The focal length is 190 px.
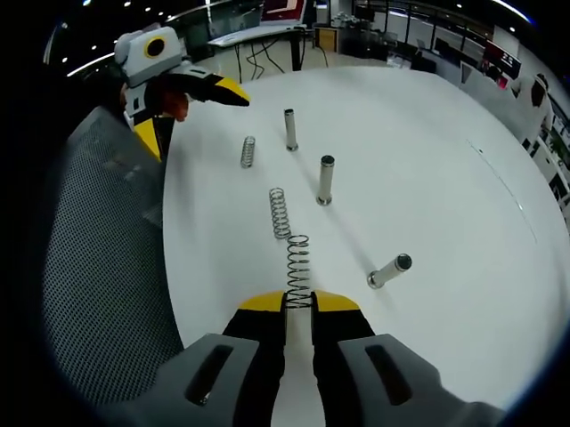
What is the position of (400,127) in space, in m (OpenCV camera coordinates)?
(0.194, -0.150, 0.274)

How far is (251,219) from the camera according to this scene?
0.195 m

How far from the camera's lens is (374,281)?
145 millimetres

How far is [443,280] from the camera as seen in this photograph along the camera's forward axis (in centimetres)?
13.7

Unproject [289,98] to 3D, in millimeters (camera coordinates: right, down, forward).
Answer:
(-6, -238, 346)

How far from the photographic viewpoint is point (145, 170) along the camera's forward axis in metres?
0.234

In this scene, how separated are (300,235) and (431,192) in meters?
0.180

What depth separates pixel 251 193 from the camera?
213 millimetres

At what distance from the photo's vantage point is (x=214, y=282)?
0.525 ft

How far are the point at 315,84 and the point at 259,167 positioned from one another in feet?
1.020

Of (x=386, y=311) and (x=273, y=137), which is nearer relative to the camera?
(x=386, y=311)

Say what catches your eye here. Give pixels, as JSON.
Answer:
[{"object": "grey mesh chair", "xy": [99, 266]}]

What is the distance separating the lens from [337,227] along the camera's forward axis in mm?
182

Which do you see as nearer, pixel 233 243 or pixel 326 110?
pixel 233 243

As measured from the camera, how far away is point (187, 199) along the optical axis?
21.7 cm

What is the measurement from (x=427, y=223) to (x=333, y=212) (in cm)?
11.4

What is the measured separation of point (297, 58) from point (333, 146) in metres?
0.665

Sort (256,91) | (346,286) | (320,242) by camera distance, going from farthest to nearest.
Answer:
1. (256,91)
2. (320,242)
3. (346,286)
